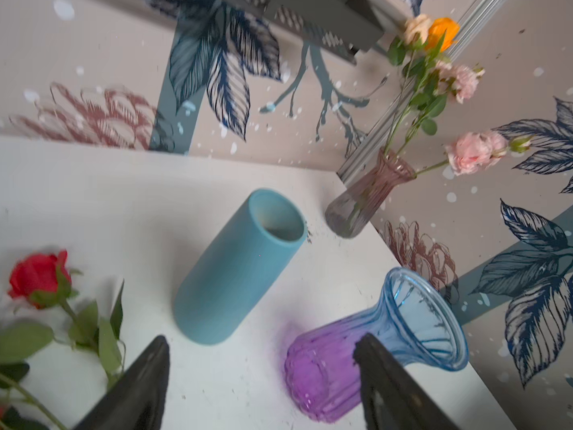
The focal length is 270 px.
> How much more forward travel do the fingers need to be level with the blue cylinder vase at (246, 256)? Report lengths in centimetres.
15.0 centimetres.
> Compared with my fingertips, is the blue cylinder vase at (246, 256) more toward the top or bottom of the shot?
Top.
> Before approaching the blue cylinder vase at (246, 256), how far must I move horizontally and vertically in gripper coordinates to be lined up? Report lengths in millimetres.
13 millimetres left and 85 millimetres down.
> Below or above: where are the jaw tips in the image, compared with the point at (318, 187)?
Below.
